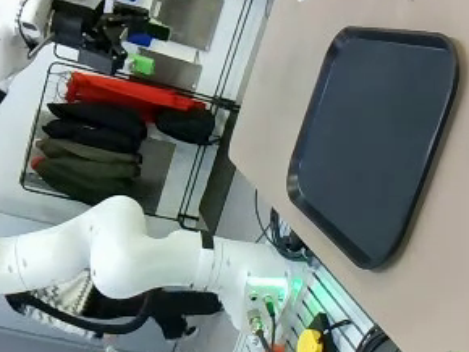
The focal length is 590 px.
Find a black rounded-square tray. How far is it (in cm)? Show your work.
Pixel: (372, 134)
Edges: (335, 241), (407, 30)
Apparent size = √((407 - 335)² + (241 - 30)²) = 223 px
Real size ≈ 26.6 cm
Depth = focal length · real size / apparent size = 590 · 26.6 / 223 = 70.4 cm
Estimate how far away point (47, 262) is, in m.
1.00
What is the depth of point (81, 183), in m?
4.09
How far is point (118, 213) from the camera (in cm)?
105.8
